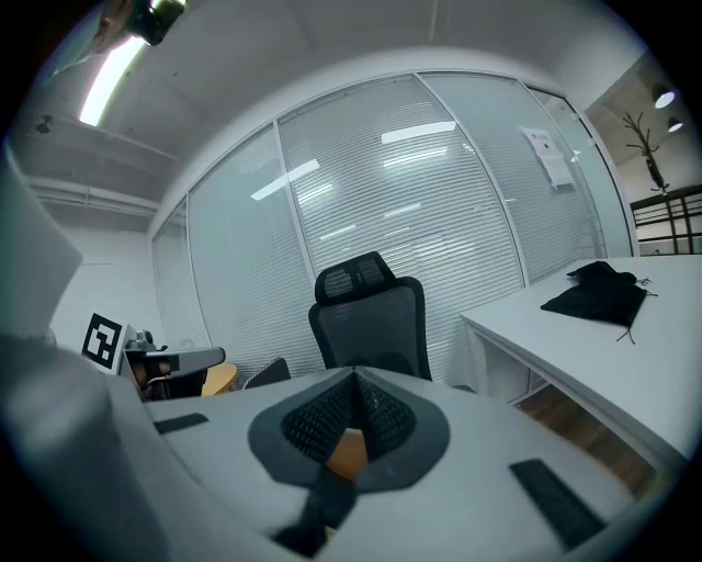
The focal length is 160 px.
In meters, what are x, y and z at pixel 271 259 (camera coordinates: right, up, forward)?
(-0.482, 0.135, 0.917)

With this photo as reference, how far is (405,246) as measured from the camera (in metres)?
0.765

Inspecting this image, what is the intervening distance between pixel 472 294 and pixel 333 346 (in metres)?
0.706

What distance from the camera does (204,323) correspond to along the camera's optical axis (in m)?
1.055

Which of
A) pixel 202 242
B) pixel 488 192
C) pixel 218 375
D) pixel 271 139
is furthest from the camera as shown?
pixel 202 242

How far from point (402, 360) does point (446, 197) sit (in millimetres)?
795

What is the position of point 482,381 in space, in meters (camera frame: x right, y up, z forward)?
(0.645, -0.496, 0.630)

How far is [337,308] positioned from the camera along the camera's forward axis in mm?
743

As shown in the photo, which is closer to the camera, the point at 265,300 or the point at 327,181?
the point at 327,181

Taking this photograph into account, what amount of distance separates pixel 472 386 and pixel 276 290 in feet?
4.093

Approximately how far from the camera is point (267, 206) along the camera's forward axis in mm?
908

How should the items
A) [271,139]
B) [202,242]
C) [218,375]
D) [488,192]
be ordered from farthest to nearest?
[202,242]
[271,139]
[218,375]
[488,192]

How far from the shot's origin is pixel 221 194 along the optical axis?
3.219ft

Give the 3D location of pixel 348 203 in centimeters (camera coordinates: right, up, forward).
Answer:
(-2.5, 40.9, 81.1)

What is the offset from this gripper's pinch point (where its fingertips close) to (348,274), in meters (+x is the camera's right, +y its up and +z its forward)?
(-0.014, 0.086, 0.626)

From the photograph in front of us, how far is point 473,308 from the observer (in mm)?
690

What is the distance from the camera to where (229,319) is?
100.0 cm

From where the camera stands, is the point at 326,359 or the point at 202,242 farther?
the point at 202,242

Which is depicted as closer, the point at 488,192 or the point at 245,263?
the point at 488,192

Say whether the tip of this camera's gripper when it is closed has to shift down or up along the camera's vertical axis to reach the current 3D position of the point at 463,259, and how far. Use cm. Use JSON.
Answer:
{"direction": "up", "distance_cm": 16.3}

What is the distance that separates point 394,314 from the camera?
0.640 metres

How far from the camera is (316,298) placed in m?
0.716

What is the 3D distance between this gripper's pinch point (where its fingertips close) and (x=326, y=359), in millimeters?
679

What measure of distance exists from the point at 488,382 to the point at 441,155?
4.015 ft

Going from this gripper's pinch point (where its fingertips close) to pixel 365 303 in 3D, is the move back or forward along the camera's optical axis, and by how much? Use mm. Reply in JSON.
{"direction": "forward", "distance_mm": 589}

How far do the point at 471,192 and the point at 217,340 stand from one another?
6.329 feet

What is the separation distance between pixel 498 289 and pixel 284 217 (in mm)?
1224
